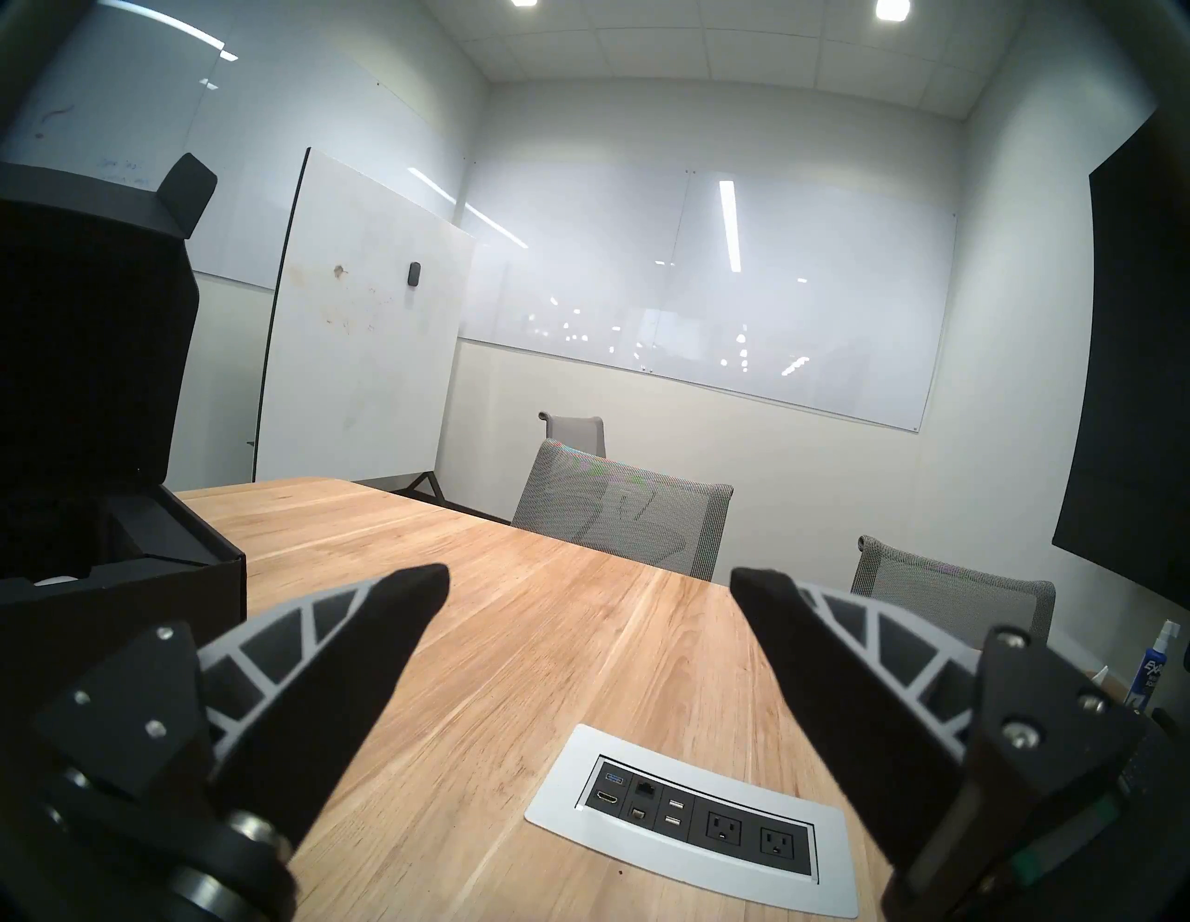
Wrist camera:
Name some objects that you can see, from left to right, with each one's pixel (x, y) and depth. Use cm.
1. gray mesh chair: [571, 495]; 101.7 cm
2. gray mesh chair: [586, 435]; 199.1 cm
3. wall whiteboard: [818, 296]; 229.0 cm
4. gray mesh chair: [965, 603]; 77.3 cm

